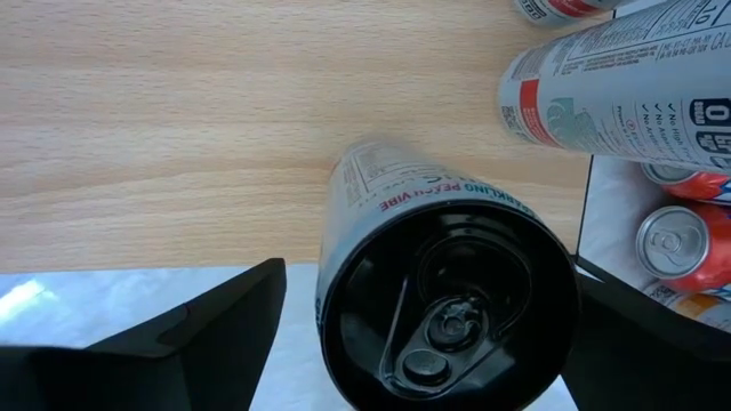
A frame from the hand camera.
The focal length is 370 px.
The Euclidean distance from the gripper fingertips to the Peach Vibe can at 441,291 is 1 inch.
